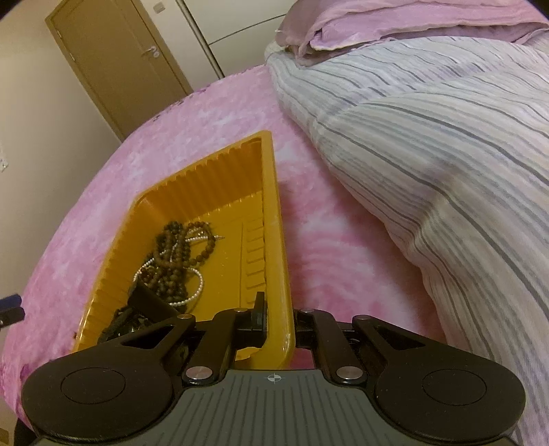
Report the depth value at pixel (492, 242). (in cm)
6.4 cm
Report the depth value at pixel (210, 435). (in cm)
3.6 cm
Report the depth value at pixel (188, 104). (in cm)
100.4 cm
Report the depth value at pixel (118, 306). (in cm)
21.2 cm
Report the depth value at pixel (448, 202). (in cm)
8.7 cm
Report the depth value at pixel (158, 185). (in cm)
29.6 cm
